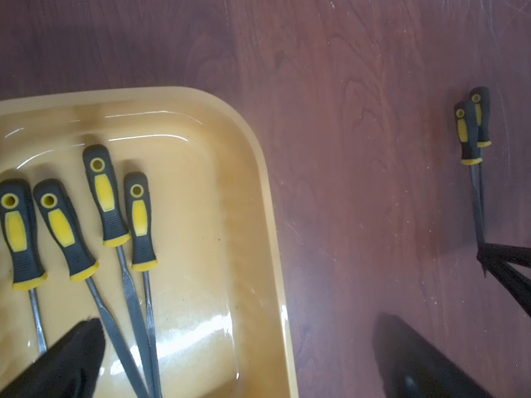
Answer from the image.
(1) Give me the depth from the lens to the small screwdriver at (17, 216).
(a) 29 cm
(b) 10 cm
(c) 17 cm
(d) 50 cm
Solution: c
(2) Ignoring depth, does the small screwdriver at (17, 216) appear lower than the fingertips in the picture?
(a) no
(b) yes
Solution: a
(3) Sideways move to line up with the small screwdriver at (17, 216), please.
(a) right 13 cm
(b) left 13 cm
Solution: b
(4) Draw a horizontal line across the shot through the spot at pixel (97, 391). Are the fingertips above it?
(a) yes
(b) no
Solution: a
